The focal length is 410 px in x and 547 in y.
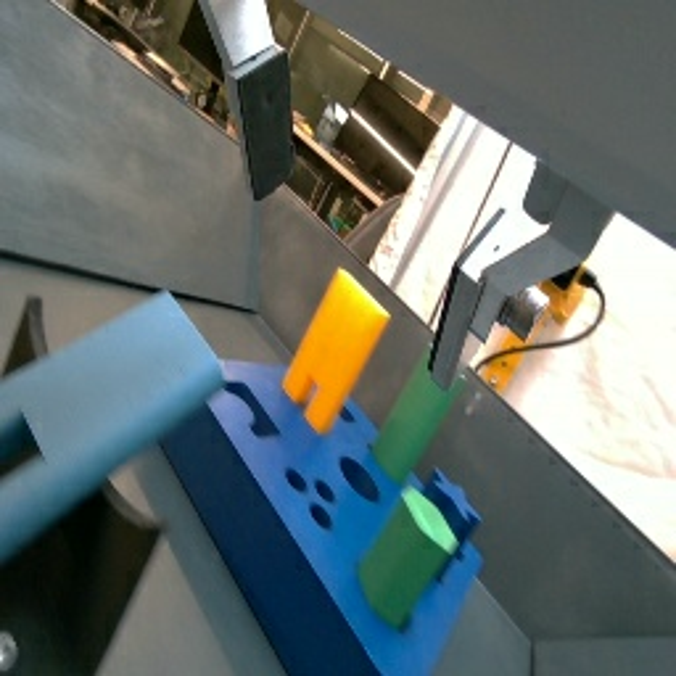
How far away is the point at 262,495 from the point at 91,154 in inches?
13.48

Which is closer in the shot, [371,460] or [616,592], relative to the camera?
[371,460]

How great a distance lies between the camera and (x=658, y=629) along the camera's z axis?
0.43m

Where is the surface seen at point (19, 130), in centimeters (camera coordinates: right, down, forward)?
(-27.9, -14.0, 36.7)

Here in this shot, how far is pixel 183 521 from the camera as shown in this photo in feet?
0.91

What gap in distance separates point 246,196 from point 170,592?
0.51 m

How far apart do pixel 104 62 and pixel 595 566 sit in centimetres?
69.4

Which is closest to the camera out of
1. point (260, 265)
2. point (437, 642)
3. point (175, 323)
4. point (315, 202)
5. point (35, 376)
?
point (35, 376)

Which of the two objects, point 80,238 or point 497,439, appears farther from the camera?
point 497,439

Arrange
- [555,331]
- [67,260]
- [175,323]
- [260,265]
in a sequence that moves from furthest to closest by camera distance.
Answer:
[260,265], [555,331], [67,260], [175,323]

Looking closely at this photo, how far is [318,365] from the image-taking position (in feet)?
1.23

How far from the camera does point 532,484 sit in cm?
49.2

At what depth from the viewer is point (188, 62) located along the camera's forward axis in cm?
388.7

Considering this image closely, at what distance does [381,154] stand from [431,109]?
23.83 inches

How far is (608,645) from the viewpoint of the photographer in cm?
42.7

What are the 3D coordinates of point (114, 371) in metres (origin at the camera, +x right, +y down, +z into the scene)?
(-0.097, 0.011, 0.184)

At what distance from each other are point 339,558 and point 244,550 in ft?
0.20

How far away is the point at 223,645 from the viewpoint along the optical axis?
9.16 inches

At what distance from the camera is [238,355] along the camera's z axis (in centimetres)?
50.9

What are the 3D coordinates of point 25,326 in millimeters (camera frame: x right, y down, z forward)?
(-152, -4, 203)

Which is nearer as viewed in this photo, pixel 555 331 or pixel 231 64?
pixel 231 64

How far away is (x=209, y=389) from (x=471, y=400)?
41.7 cm

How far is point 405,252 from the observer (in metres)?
0.64
